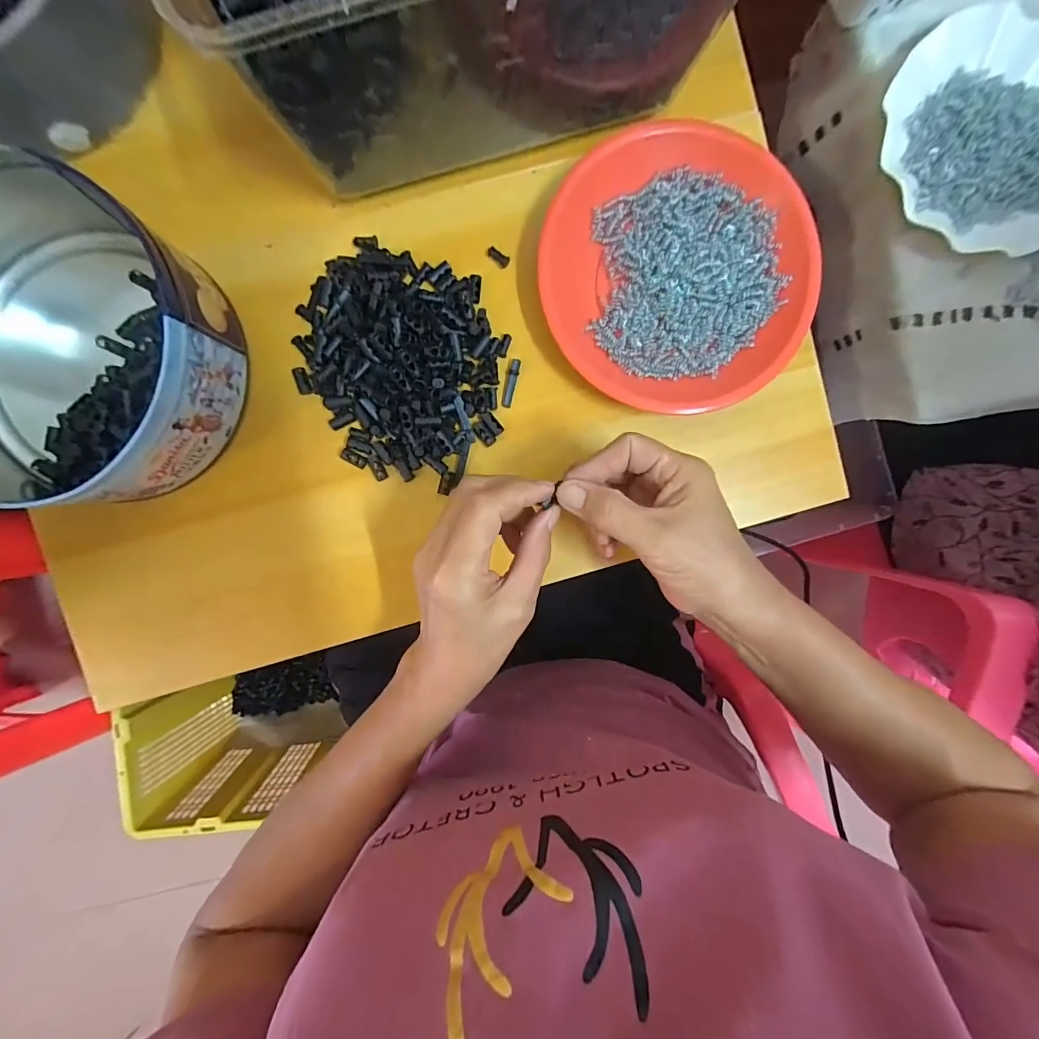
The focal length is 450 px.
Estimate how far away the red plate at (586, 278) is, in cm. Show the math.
Edges: (679, 119), (679, 415)
True size ≈ 21.6 cm
Apparent size = 415 − 119 = 296 px
Depth = focal length × true size ÷ apparent size = 450 × 21.6 ÷ 296 = 32.8 cm
